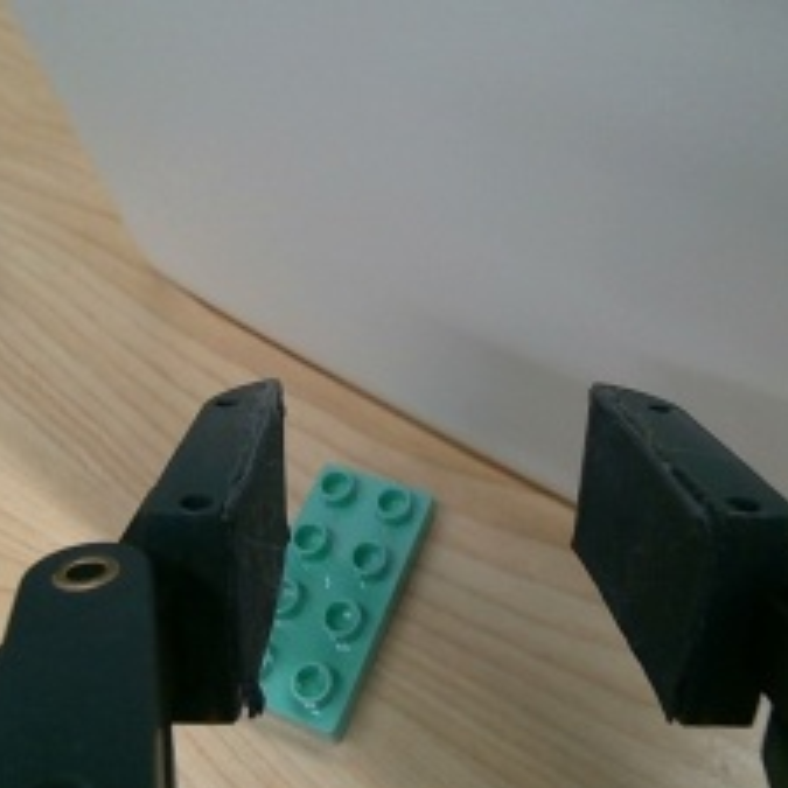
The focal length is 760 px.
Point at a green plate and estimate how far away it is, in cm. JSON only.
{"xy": [344, 593], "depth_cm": 18.4}
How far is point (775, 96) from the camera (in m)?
0.090
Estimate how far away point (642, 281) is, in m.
0.125
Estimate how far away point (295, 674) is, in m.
0.170
